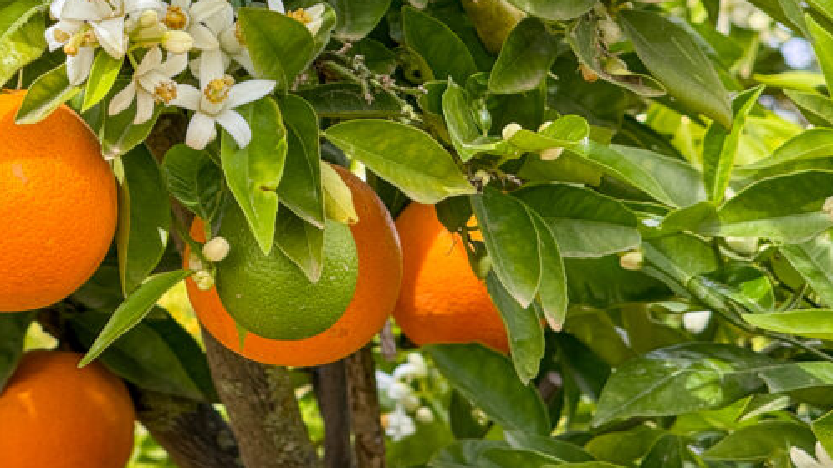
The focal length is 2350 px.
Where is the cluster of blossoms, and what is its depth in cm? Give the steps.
Location: (166, 49)
Edges: (49, 9), (273, 86)
Size in pixels = sqrt((273 - 49)**2 + (86 - 9)**2) = 237 px
True size ~ 7.8 cm
Depth = focal length * true size / size in pixels = 2350 * 7.8 / 237 = 77.3 cm
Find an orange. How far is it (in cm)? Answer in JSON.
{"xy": [5, 206], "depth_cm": 79.8}
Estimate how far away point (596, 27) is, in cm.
86.9
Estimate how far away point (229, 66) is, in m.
0.803
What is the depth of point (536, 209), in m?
0.864
